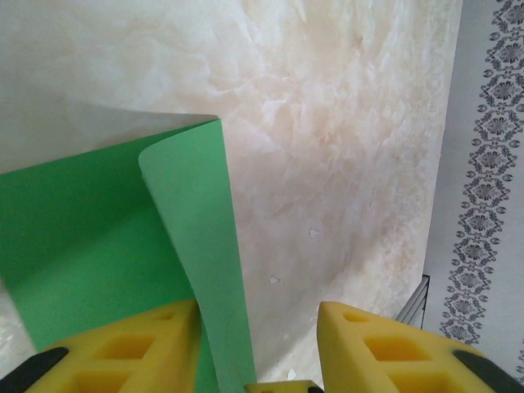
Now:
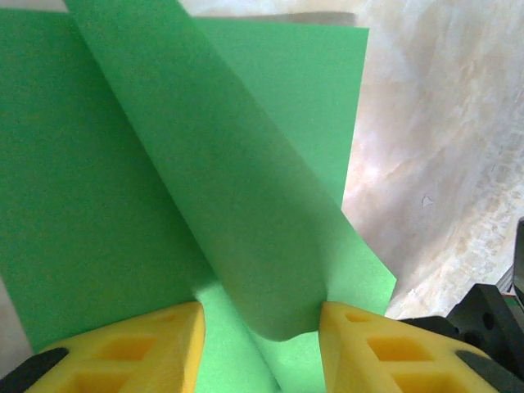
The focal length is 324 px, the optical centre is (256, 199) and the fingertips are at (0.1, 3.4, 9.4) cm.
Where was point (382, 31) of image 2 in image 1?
[250, 124]
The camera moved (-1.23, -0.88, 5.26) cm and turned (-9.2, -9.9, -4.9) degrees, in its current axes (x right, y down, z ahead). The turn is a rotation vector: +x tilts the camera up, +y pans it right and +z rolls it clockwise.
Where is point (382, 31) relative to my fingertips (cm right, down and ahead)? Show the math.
In image 1: (250, 124)
Lens distortion: small
With the camera's turn undone = (250, 124) rotated by (9.2, 9.9, 4.9) degrees = (317, 67)
Disparity in x = 317 − 382 = -65 px
Pixels from centre = 317 − 256 = 61 px
Depth = (focal length × move right − pixels from centre × move ahead) ÷ disparity = (324 × (-1.23) − 61 × 5.26) ÷ (-65) = (-398.52 − 320.86) ÷ (-65) = -719.38 ÷ (-65) = 11.1 cm
Right of the camera = (x − centre x) × depth ÷ focal length = (382 − 256) × 11.1 ÷ 324 = 4.3 cm
Down from the camera = (y − centre y) × depth ÷ focal length = (31 − 199) × 11.1 ÷ 324 = -5.8 cm
From the fingertips = (right, down, depth) − fingertips = (4.3, -5.8, 11.1) − (0.1, 3.4, 9.4) = (4.2, -9.2, 1.7) cm
Would the fingertips close on that exact spot? no
